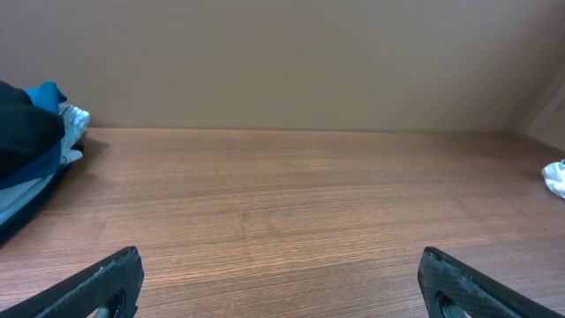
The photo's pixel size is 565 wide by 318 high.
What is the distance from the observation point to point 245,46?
536 mm

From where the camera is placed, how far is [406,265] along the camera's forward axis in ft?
1.128

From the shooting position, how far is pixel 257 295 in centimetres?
28.3

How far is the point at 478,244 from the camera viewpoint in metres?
0.396

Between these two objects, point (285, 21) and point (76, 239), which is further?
point (285, 21)

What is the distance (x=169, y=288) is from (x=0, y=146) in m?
0.229

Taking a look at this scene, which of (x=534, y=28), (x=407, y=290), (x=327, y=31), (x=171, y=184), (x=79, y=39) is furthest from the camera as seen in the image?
(x=534, y=28)

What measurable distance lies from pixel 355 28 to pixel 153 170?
0.459 m

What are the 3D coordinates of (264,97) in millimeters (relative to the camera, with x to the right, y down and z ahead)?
(-41, -131, 603)

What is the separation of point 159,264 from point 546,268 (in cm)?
48.3

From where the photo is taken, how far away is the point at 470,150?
27.88 inches

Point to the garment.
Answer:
[556, 177]

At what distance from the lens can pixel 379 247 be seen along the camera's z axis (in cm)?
36.5

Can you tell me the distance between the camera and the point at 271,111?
24.58 inches

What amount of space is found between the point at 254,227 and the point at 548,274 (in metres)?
0.381

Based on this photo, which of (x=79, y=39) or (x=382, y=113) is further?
(x=382, y=113)

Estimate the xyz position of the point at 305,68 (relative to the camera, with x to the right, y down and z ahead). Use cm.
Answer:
(4.3, -18.8, 58.8)

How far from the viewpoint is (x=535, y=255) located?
1.285 feet
